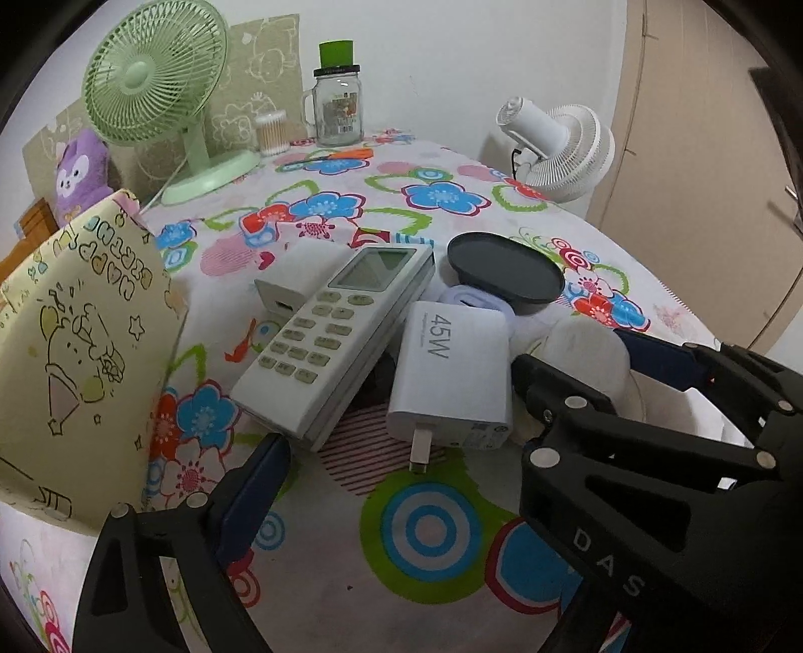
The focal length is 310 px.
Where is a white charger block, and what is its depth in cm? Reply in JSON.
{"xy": [450, 398], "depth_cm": 10.7}
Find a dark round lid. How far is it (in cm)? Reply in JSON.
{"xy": [500, 266], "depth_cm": 17.0}
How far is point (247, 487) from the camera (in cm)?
7.5
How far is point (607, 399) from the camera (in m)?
0.078
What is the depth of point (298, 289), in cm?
14.6
